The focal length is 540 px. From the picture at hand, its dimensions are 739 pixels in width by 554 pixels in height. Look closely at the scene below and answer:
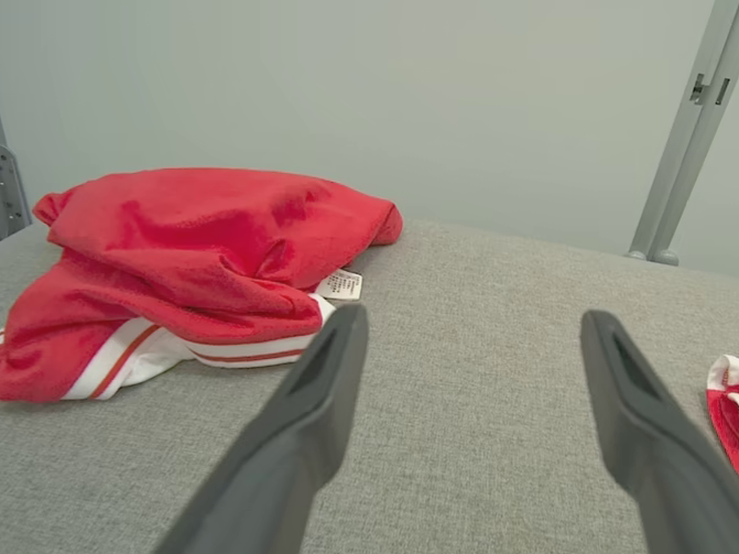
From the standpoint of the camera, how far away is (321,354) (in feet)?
0.306

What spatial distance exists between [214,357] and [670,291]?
332 mm

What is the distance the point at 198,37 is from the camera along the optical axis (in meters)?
0.734

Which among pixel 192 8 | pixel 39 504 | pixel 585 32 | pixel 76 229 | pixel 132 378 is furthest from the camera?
pixel 192 8

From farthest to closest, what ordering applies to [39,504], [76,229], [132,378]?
1. [76,229]
2. [132,378]
3. [39,504]

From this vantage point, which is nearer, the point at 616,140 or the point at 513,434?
the point at 513,434

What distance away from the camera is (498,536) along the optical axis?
20.9 cm

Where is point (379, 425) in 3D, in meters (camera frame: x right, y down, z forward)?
(0.005, 0.071, 0.256)

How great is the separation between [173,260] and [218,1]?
564mm

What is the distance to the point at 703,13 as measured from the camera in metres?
0.593

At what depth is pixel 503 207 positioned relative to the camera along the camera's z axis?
0.757 m

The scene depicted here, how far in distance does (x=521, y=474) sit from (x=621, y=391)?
17.6cm

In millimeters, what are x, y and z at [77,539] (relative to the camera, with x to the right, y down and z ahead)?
(-107, 98, 211)

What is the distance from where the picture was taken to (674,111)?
2.132ft

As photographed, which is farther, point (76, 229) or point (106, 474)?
point (76, 229)

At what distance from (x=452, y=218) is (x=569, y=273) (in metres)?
0.388

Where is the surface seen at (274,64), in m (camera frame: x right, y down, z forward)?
(-0.119, -0.275, 0.730)

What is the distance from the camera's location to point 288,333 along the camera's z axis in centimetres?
27.3

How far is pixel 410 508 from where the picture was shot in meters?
0.220

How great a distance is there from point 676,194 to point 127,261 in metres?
0.707

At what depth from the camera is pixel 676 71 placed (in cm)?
62.8

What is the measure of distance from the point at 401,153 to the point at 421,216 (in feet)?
0.311

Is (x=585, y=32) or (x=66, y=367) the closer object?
(x=66, y=367)
